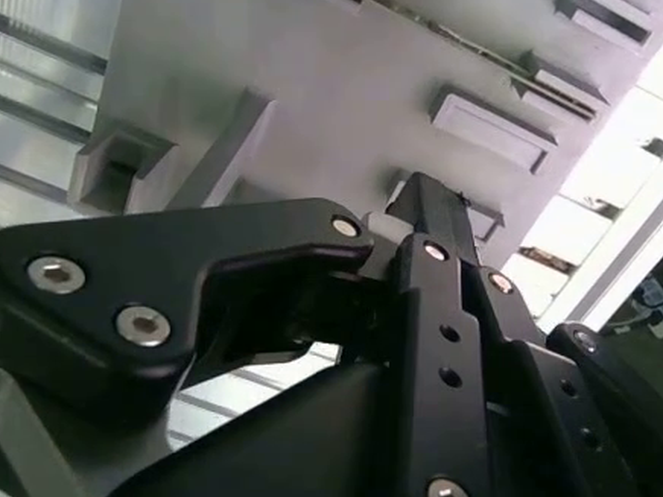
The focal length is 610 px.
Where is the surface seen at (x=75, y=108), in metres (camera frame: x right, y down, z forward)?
(-0.125, -0.069, 0.305)

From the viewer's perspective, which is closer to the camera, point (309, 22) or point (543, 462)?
point (543, 462)

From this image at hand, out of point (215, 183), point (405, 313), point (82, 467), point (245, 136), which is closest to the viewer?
point (82, 467)

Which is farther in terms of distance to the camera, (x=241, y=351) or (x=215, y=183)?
(x=215, y=183)

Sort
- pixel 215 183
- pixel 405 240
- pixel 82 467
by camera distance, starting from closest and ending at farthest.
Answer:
1. pixel 82 467
2. pixel 405 240
3. pixel 215 183

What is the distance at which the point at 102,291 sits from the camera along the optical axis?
3.09 inches

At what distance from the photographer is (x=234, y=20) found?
10.44 inches

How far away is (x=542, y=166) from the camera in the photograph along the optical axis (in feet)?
0.885

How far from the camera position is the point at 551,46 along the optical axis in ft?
0.825

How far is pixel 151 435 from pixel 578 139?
0.822 feet

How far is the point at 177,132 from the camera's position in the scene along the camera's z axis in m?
0.298

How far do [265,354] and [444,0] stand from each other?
0.631 feet

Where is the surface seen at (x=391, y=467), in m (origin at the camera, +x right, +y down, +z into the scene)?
(0.007, 0.025, 0.069)

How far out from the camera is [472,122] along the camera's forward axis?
26.4cm

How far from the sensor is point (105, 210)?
28.3 cm

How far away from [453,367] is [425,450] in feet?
0.065

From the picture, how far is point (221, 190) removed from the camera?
0.235 m

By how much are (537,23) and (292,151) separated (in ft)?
0.411

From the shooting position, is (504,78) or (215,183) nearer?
(215,183)

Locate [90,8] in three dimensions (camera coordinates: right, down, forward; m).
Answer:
(-0.107, -0.107, 0.276)

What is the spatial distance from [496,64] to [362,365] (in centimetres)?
20.3

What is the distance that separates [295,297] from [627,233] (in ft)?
0.829

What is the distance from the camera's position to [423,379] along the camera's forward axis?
0.270 ft
